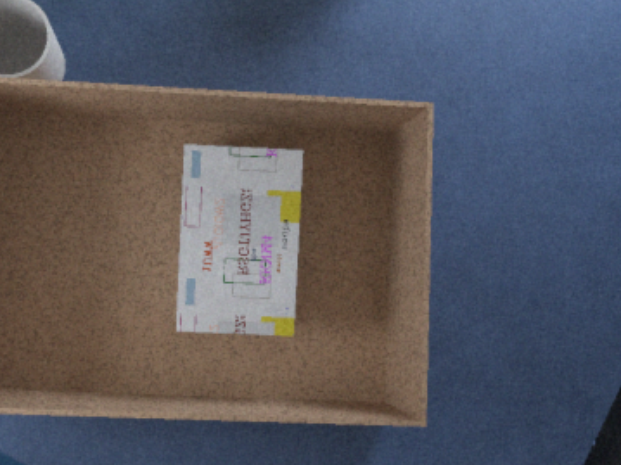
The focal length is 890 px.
(1) Is pixel (85,182) out past 50 inches from the camera? Write 1 for yes and 0 for no.
Solution: 0
(2) Estimate the camera's range to pixel (554,374). [inches] A rough figure will do.
Solution: 34 inches.
(3) Tell me the distance between pixel (85,182) and pixel (215,327). [inches] A rough figure will do.
Solution: 7 inches.
(4) How far is it from pixel (78,398) over to pixel (26,334)? [inches] A rough figure will do.
Solution: 3 inches.
(5) Estimate the distance that separates pixel (45,464) and pixel (554,374). [inches] A rough figure will do.
Solution: 19 inches.
(6) Quick one: depth of pixel (26,334)? [inches] A rough figure will do.
Solution: 31 inches.
(7) Checking: how far is pixel (215,327) from my camera right now? [inches] A rough figure will do.
Solution: 30 inches.
